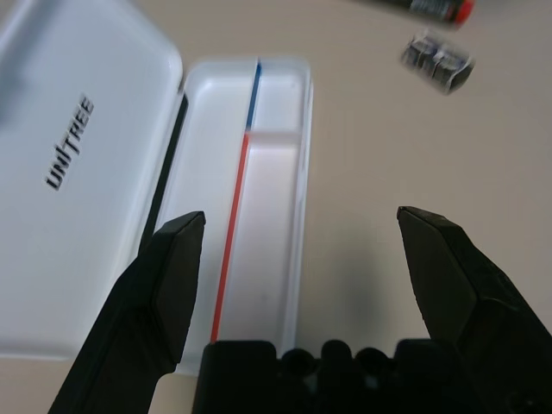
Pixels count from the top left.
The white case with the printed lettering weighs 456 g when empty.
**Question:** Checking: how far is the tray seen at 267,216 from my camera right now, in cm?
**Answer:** 19.4 cm

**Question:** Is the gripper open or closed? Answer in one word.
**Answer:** Open

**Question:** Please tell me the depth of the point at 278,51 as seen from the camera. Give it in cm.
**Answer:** 25.6 cm

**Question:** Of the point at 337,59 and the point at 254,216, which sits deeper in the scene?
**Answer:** the point at 337,59

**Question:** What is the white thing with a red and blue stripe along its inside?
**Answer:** A white compartmented case or tray

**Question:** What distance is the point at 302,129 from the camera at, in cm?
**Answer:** 21.8 cm

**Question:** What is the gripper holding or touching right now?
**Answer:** Nothing

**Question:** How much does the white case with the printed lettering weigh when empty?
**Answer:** The white case weighs 456 g when empty.

